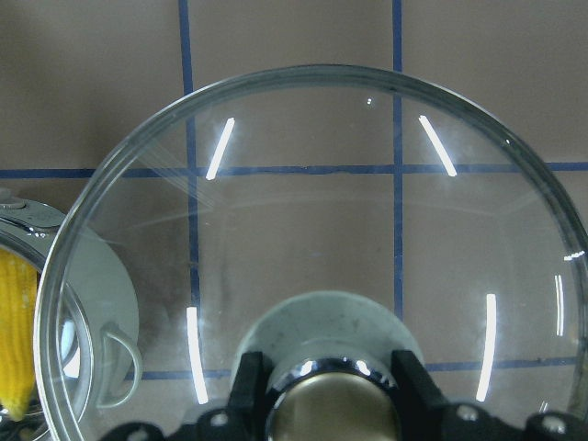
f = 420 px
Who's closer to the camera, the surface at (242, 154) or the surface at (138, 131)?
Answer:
the surface at (138, 131)
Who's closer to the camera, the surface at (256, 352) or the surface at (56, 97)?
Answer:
the surface at (256, 352)
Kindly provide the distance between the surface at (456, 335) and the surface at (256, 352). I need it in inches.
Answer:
16.8 in
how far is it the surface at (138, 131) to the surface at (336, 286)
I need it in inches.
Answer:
14.2 in
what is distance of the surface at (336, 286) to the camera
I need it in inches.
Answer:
19.7 in
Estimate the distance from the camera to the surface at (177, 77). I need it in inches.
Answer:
18.6 in
